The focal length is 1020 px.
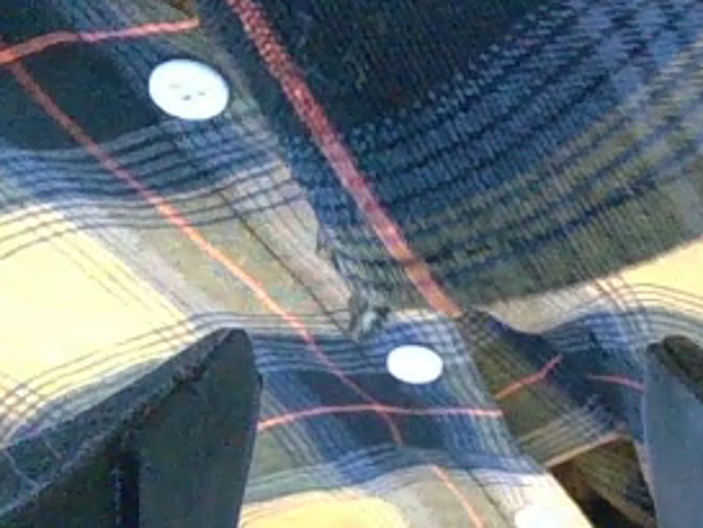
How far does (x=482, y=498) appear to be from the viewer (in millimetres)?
290

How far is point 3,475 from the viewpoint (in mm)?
96

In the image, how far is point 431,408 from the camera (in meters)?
0.26

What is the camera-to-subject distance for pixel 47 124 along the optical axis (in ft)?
0.63

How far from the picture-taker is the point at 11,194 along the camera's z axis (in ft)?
0.67

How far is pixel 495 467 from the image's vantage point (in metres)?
0.28

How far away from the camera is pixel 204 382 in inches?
4.88

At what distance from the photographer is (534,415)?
26.2 centimetres

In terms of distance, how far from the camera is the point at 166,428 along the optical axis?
0.11 m
